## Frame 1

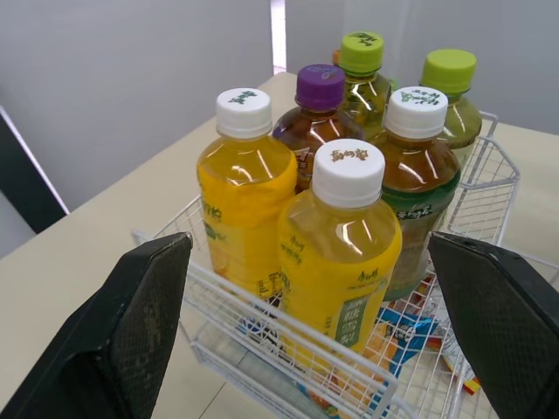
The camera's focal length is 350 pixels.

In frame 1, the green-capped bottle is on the right.
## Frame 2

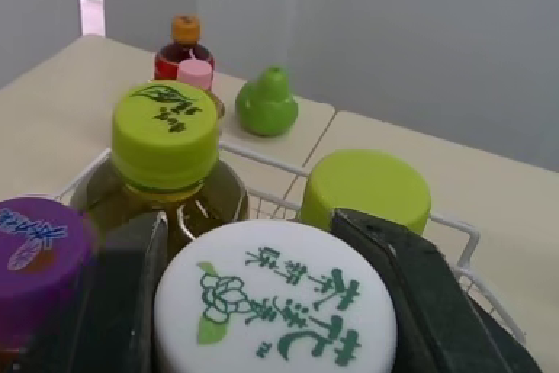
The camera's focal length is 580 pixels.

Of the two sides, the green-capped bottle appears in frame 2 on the left.
